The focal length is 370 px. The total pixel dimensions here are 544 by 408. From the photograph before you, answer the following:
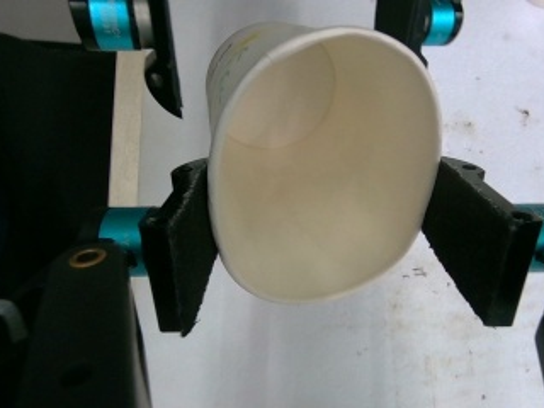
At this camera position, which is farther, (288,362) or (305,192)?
(288,362)

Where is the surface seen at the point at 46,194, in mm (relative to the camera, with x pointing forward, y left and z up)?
(283, 167, 7)

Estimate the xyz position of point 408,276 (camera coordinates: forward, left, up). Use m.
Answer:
(0.217, -0.083, -0.043)

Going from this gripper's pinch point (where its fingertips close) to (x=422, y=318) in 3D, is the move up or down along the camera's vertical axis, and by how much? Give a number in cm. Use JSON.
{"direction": "down", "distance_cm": 6.0}

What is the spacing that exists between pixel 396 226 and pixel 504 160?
182 millimetres

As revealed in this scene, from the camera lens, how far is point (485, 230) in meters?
0.079

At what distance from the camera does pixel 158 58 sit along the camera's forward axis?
0.101m

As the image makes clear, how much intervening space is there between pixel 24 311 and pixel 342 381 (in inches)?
6.90

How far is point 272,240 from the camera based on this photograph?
11.5cm

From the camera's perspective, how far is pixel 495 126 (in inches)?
9.72

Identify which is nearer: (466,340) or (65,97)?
(466,340)

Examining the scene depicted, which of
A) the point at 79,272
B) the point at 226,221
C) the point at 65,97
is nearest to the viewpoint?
the point at 79,272

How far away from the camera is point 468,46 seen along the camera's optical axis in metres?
0.255

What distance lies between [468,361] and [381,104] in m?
0.183

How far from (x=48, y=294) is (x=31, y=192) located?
0.261 meters

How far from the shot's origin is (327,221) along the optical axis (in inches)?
4.99

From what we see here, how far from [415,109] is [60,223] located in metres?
0.270

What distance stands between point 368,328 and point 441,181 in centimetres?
13.4

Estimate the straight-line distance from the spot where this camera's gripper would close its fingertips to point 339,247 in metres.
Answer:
0.011

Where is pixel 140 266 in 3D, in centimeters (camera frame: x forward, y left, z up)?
(8.1, 2.8, -1.3)

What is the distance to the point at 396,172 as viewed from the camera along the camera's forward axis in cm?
11.3

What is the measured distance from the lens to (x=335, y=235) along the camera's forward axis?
0.122 metres

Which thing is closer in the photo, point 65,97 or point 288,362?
point 288,362

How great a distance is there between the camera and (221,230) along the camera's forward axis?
3.71 inches

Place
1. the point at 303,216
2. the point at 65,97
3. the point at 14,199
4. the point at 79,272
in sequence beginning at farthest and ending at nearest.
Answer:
1. the point at 65,97
2. the point at 14,199
3. the point at 303,216
4. the point at 79,272

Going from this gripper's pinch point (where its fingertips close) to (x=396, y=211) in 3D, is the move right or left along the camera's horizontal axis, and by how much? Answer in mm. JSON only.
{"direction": "right", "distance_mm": 23}

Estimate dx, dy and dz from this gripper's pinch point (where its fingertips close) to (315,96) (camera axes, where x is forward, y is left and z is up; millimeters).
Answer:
(33, -2, 51)
